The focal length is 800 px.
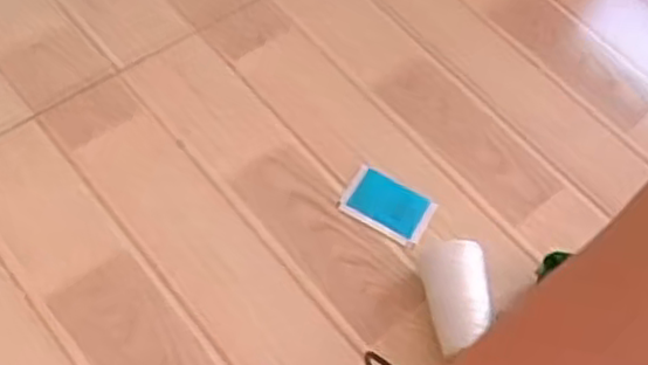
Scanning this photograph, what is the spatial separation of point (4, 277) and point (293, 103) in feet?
1.10

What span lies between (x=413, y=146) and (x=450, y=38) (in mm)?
152

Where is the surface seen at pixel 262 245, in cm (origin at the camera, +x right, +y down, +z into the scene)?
(-5.9, 6.0, 76.9)

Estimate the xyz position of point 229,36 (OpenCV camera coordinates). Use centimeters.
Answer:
(-10.6, -16.4, 89.0)

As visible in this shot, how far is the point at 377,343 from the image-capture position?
72.1 cm

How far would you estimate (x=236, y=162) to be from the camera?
81.4 centimetres

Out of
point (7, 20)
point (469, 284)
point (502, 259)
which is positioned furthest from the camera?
point (7, 20)

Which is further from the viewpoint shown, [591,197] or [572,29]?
[572,29]

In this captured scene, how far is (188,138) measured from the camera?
32.49 inches

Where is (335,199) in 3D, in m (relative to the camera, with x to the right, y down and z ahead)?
(0.011, 0.017, 0.799)

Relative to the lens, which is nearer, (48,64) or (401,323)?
(401,323)

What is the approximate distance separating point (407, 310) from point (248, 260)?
0.16 m

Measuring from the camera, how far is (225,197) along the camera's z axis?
0.79 meters

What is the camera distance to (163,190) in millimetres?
788

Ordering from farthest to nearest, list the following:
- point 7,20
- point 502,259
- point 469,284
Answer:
point 7,20 → point 502,259 → point 469,284

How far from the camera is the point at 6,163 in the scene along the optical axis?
2.555 ft

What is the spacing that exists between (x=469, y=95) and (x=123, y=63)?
37.5 centimetres

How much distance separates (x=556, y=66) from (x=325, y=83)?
0.26m

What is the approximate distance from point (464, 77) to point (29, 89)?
46.2cm

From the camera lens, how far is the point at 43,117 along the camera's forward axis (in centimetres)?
81.2

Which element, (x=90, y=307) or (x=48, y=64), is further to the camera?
(x=48, y=64)

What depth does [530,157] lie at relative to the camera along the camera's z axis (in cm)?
82.8

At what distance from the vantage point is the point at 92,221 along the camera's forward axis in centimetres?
76.1
